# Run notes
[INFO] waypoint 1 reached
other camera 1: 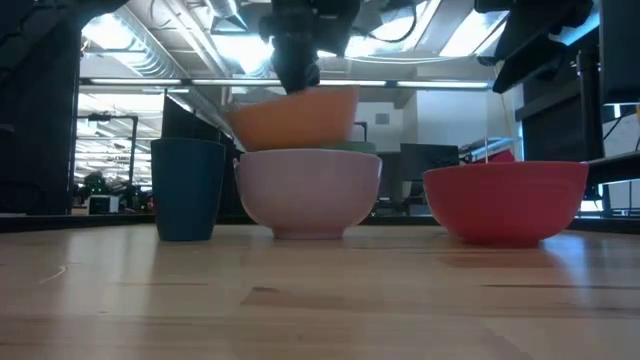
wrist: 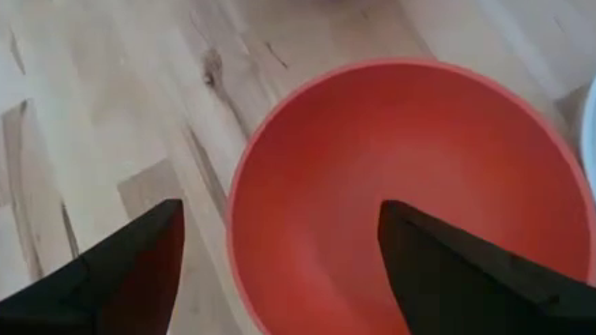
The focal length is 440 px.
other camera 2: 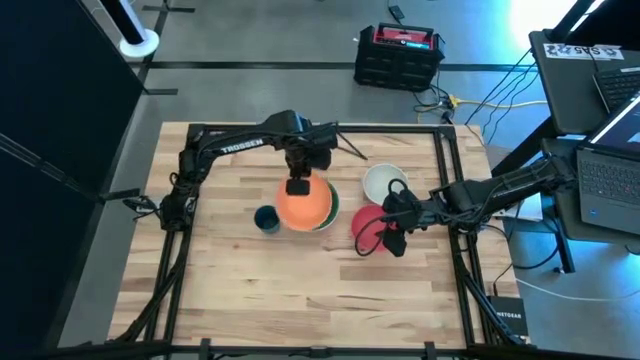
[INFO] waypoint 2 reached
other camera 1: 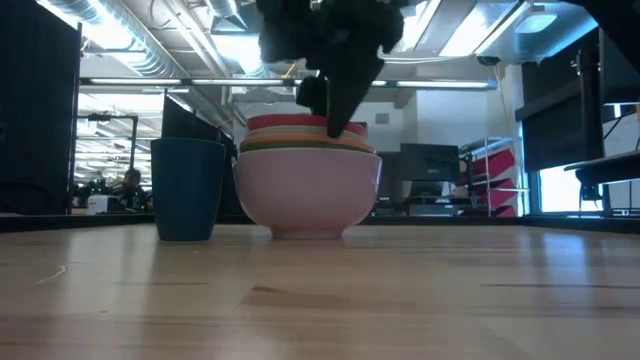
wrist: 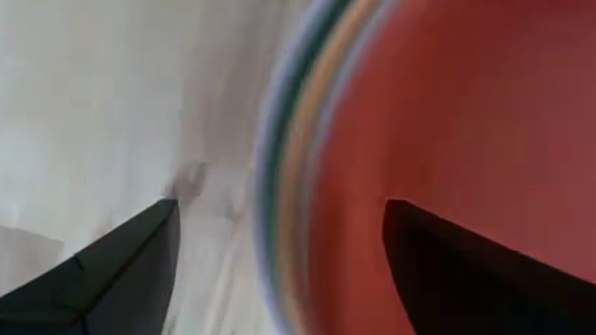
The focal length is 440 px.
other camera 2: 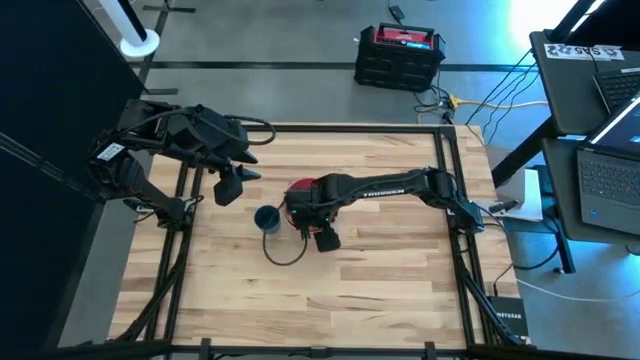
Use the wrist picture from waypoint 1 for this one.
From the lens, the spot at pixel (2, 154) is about 327 mm away.
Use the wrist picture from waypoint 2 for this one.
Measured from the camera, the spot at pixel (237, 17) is 194 mm away.
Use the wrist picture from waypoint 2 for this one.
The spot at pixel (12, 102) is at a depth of 197 mm.
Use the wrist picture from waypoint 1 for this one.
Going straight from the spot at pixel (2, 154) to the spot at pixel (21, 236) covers 70 mm.
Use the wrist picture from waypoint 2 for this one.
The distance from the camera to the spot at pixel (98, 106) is 199 mm.
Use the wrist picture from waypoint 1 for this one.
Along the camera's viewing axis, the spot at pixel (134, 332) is 69 mm out.
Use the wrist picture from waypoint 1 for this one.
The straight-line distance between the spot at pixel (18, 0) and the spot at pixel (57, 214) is 197 mm.
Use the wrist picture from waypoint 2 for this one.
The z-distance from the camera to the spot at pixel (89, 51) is 194 mm.
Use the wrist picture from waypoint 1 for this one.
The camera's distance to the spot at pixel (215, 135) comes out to 298 mm.
